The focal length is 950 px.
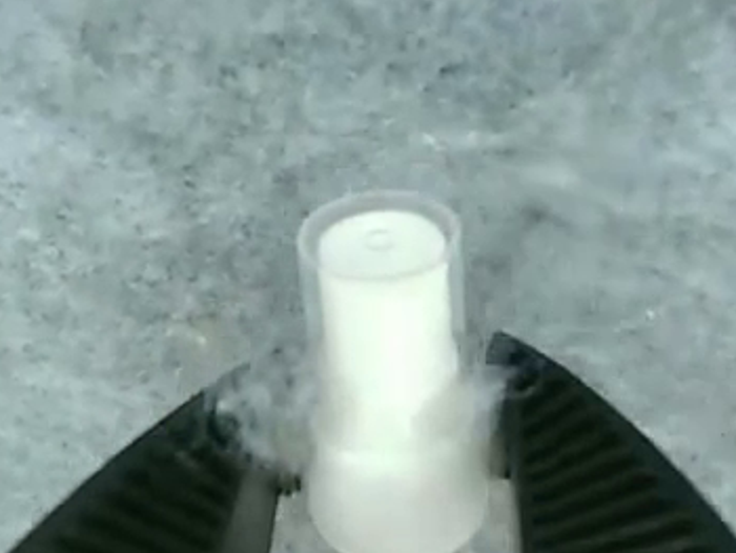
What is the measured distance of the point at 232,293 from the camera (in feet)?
0.429

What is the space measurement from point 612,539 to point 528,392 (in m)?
0.025

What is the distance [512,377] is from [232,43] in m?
0.053

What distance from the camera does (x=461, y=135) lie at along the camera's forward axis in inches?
4.31

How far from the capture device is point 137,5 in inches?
4.07

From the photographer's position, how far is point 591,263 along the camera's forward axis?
0.120 m

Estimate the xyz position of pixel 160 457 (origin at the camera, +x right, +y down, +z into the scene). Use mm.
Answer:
(-24, 21, 109)

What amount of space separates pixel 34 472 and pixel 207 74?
3.52 inches

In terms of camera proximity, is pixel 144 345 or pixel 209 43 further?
pixel 144 345

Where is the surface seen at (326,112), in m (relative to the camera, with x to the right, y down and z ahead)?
(-0.005, -0.019, 0.110)

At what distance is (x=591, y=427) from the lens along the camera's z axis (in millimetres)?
109

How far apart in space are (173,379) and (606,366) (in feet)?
0.209

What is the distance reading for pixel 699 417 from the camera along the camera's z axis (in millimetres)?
135

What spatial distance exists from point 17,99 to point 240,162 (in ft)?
0.091

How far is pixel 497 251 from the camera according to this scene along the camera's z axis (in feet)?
0.394

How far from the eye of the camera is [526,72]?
0.103m

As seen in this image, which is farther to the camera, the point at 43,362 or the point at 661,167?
the point at 43,362

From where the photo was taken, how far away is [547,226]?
11.7 centimetres

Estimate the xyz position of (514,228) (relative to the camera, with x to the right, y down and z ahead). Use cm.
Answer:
(1.8, -0.6, 11.7)
